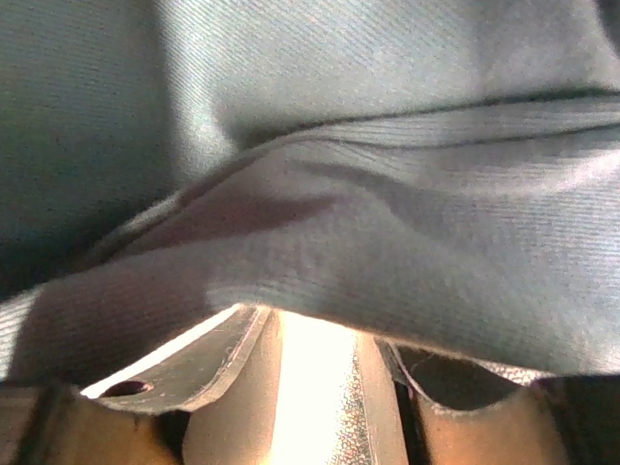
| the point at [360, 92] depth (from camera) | 11.6 centimeters. |
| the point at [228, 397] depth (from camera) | 7.3 centimeters. |
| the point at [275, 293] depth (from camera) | 9.2 centimeters. |
